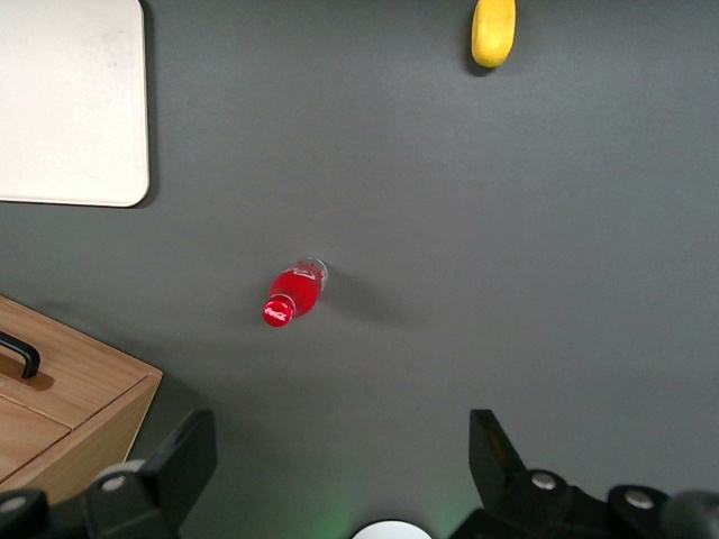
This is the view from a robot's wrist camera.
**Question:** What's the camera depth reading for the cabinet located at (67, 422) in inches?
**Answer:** 18.0

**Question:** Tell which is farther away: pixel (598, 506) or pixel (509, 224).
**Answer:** pixel (509, 224)

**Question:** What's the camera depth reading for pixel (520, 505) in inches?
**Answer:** 3.4

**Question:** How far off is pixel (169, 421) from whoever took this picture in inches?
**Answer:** 24.8

